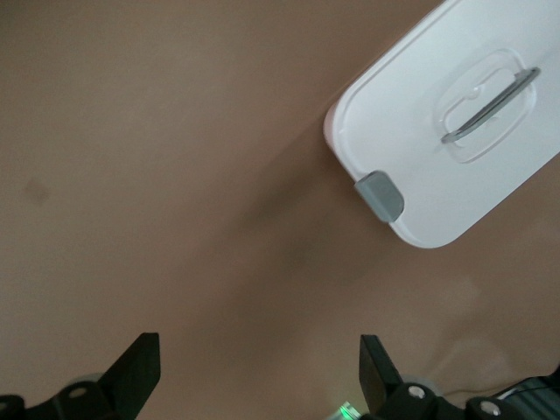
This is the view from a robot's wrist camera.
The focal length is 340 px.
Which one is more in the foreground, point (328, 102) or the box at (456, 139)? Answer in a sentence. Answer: Of point (328, 102) and the box at (456, 139), the one in front from the camera's view is the box at (456, 139).
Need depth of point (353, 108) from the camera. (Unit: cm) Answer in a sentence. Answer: In this image, the depth of point (353, 108) is roughly 36.5 centimeters.
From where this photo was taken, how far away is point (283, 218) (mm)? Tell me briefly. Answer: Point (283, 218) sits 535 millimeters from the camera.
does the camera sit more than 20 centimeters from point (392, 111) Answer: yep
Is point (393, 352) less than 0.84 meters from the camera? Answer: yep
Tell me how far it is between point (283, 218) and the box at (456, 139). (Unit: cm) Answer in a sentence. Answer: The actual distance between point (283, 218) and the box at (456, 139) is close to 26.3 centimeters.
